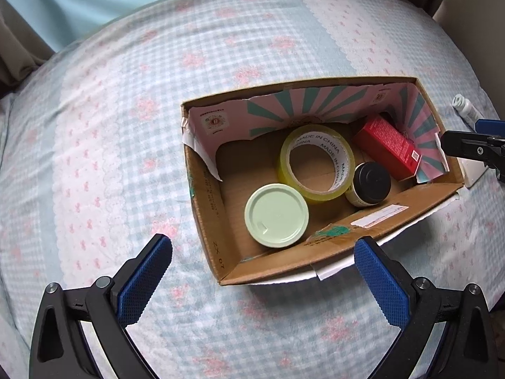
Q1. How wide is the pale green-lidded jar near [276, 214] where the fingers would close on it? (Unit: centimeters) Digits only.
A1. 7.1

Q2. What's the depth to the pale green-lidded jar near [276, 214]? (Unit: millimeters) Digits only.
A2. 233

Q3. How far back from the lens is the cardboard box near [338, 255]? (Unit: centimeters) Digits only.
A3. 17.8

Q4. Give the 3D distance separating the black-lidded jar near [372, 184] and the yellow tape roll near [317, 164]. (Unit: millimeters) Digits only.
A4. 81

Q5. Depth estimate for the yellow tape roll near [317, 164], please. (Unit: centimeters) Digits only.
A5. 29.2

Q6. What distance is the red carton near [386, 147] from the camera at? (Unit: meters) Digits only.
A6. 0.264

